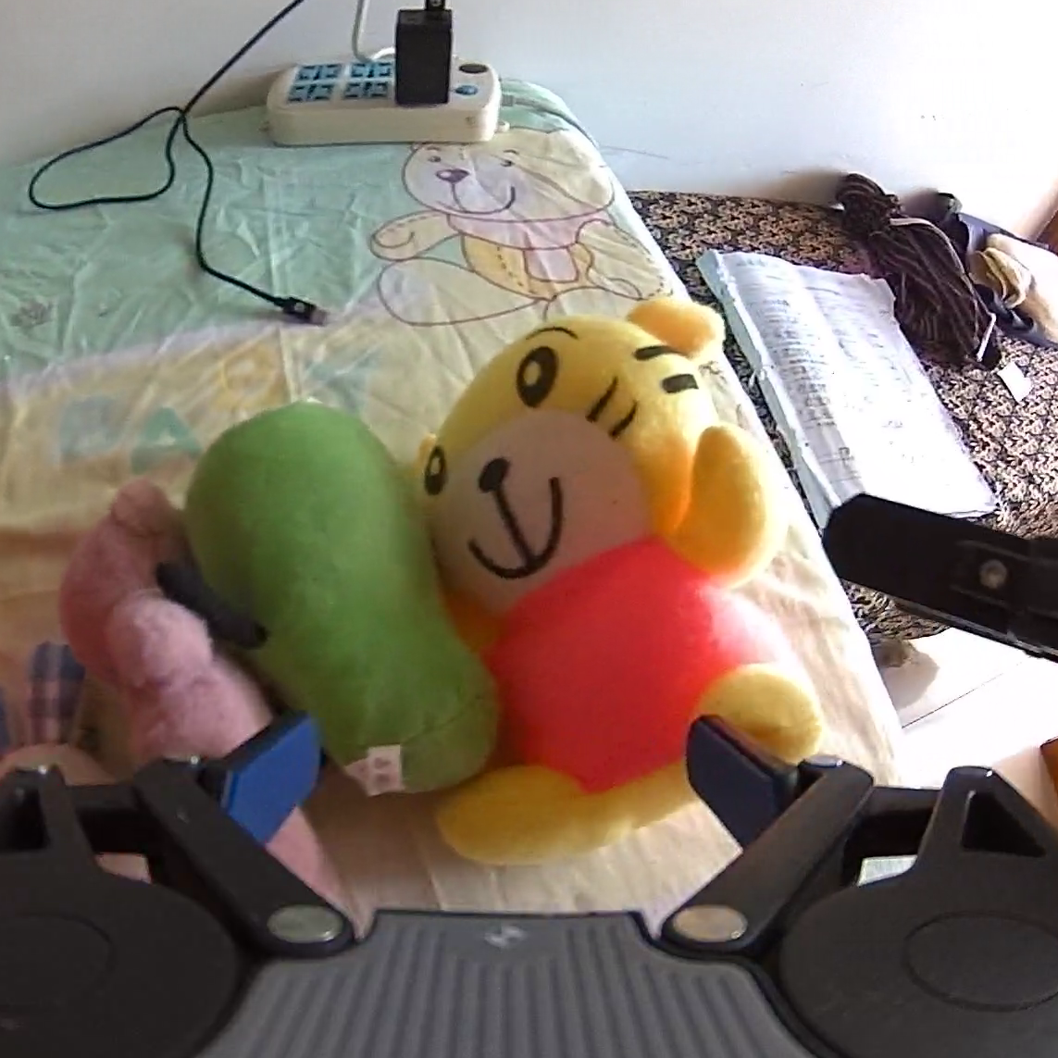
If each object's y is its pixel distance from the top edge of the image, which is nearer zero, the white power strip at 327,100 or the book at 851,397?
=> the white power strip
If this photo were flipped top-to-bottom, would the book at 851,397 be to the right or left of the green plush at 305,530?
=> right
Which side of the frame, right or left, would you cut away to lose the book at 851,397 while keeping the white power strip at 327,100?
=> right
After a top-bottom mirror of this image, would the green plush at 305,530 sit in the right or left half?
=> left
